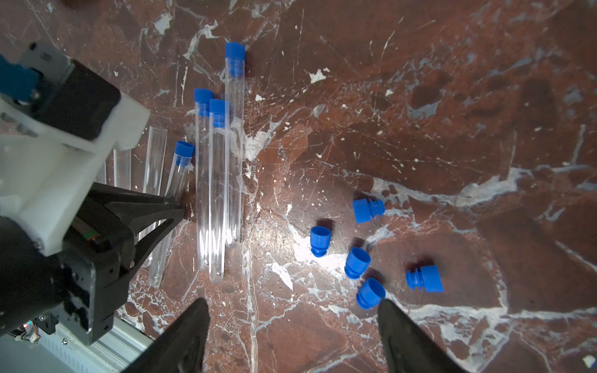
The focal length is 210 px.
Q1. how far is the point at <283, 345> from the point at <273, 270> in real life
[A] 27 centimeters
[B] 7 centimeters
[C] 14 centimeters
A1. B

Q2. how far is the point at <53, 325> from the point at <373, 139> in real life
[A] 95 centimeters
[B] 53 centimeters
[C] 169 centimeters
[D] 30 centimeters
A2. B

Q3. how far is the point at <124, 110> from the point at <429, 109> in real life
[A] 6 centimeters
[B] 19 centimeters
[C] 10 centimeters
A3. B

Q4. Is the point at <273, 270> less than 38 centimeters out from the lens?
[A] Yes
[B] No
A4. A

Q5. Distance from camera: which is greater, the point at <143, 213> or the point at <53, 325>?
[A] the point at <53, 325>
[B] the point at <143, 213>
A5. A

Q6. The point at <429, 109> — depth?
[A] 9 centimeters
[B] 14 centimeters
A6. B

